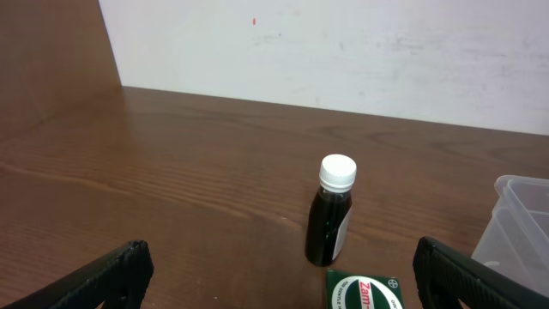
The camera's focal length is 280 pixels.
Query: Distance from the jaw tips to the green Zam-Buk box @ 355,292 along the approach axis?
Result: 0.084 metres
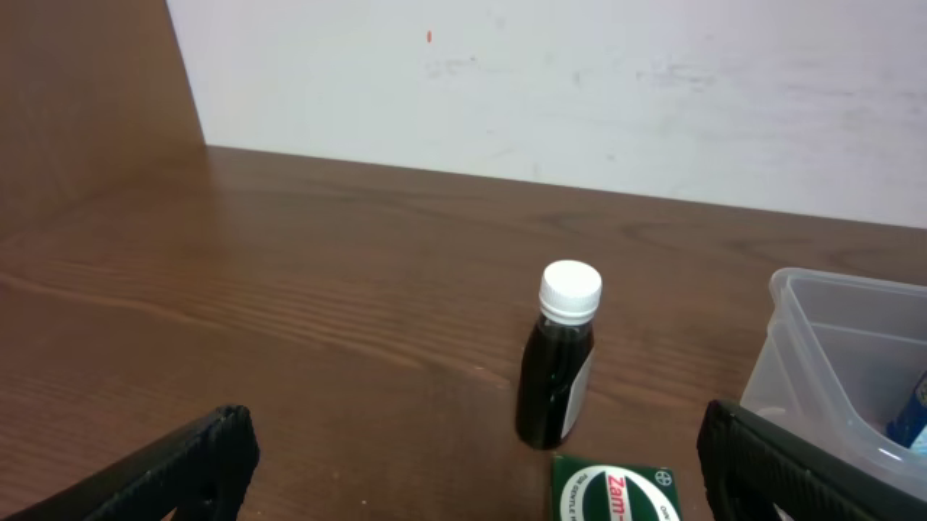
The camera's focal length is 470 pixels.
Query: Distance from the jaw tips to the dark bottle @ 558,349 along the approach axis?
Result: 0.128 metres
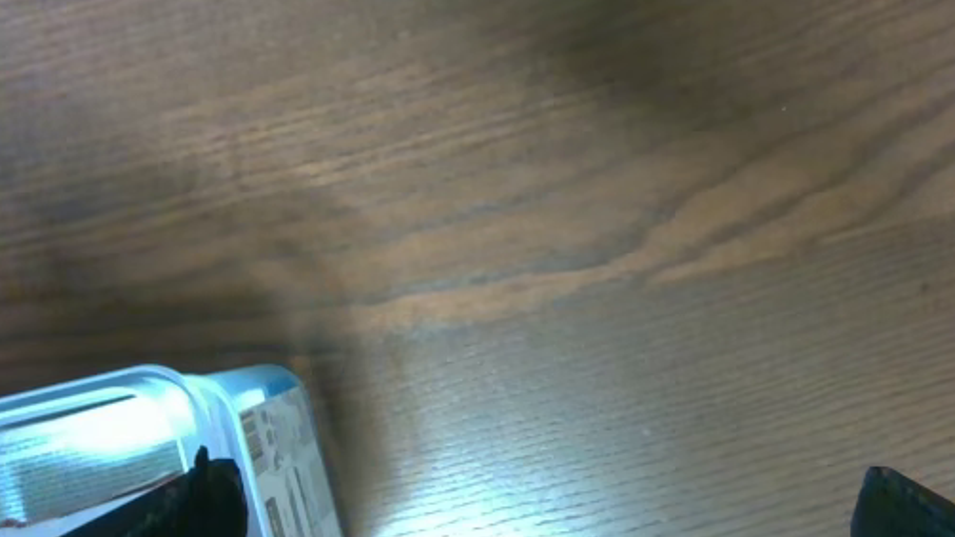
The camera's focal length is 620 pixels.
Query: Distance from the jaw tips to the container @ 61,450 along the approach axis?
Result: 0.101 metres
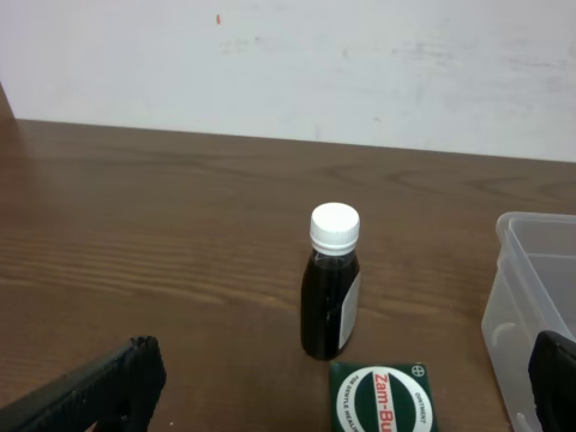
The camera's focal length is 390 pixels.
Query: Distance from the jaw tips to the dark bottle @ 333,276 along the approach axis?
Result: 0.133 metres
